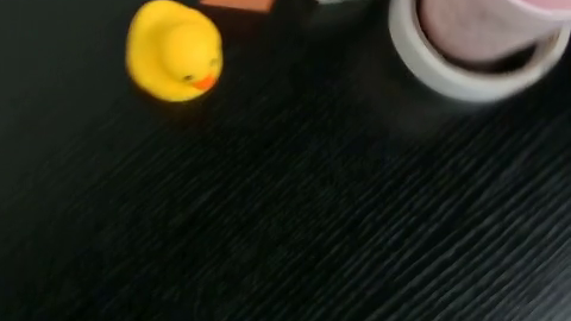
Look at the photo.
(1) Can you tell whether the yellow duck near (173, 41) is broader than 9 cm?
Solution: No.
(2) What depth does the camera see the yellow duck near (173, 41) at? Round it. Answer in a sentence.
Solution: The yellow duck near (173, 41) lies at roughly 37 cm from the camera.
